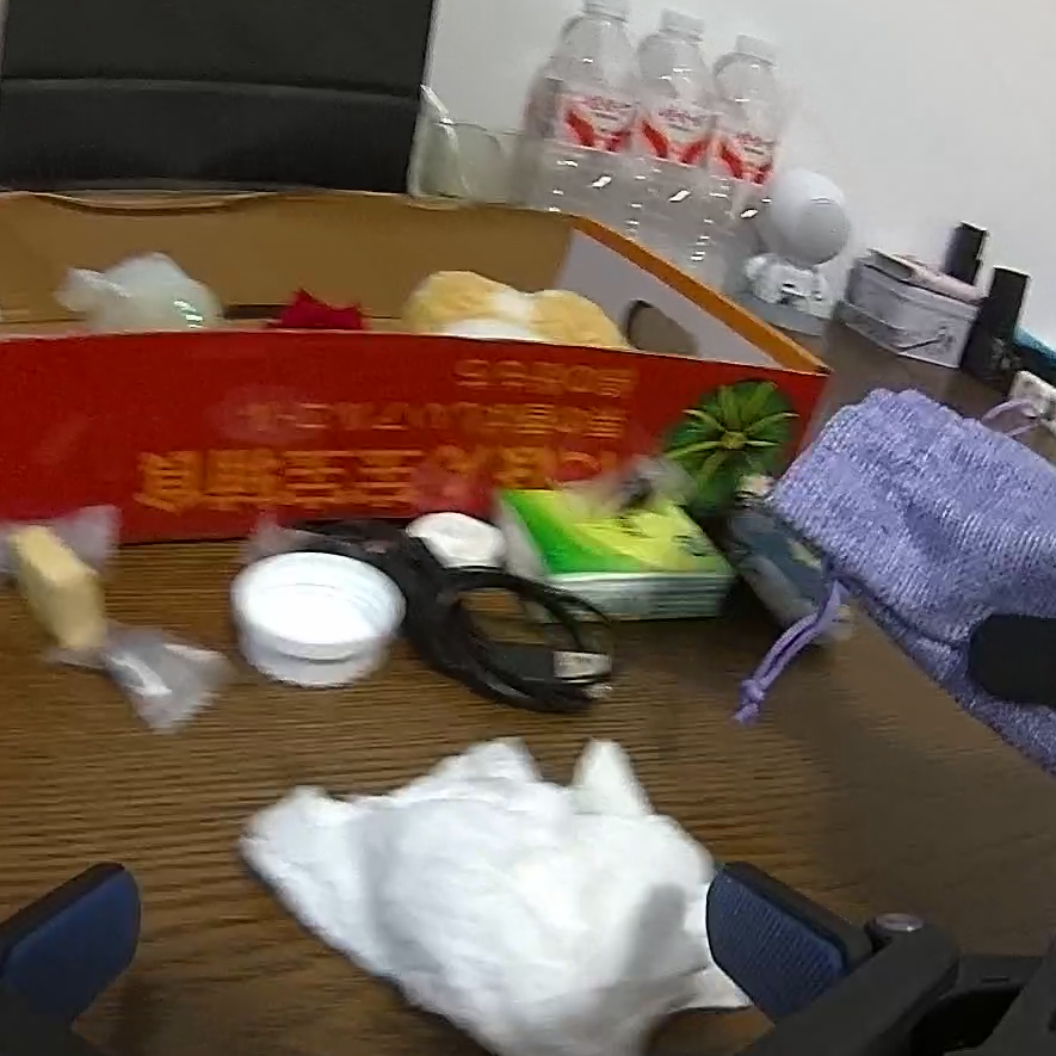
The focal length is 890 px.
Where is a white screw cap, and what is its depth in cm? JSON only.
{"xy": [317, 627], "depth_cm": 22.3}
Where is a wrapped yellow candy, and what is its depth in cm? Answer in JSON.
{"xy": [55, 591], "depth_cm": 21.3}
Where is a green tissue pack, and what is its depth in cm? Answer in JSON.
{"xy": [610, 555], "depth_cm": 26.5}
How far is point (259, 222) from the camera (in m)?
0.413
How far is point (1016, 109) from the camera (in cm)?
60.4
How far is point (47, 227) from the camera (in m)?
0.381
